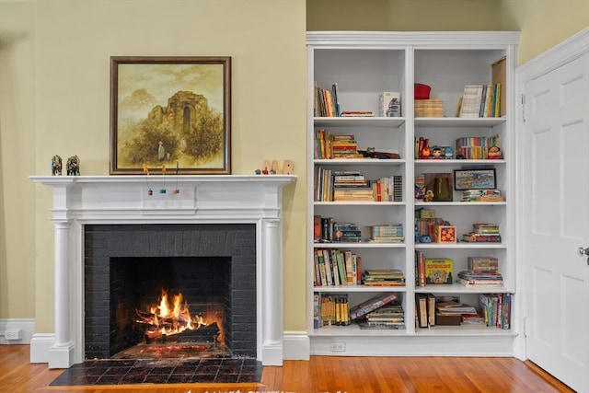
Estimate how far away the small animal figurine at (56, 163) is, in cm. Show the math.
Edge pixels: (56, 154), (56, 175)
Real size ≈ 14.8 cm
Apparent size = 175 − 154 = 21 px
Focal length ≈ 490 px
Depth = focal length × real size / apparent size = 490 × 14.8 / 21 = 345.3 cm
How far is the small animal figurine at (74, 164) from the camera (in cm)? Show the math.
Edge pixels: (73, 155), (73, 175)
Real size ≈ 14.2 cm
Apparent size = 175 − 155 = 20 px
Depth = focal length × real size / apparent size = 490 × 14.2 / 20 = 347.9 cm
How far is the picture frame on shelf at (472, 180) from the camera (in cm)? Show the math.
Edge pixels: (453, 180), (496, 179)
Real size ≈ 33.8 cm
Apparent size = √((496 − 453)² + (180 − 179)²) = 43 px
Depth = focal length × real size / apparent size = 490 × 33.8 / 43 = 385.2 cm
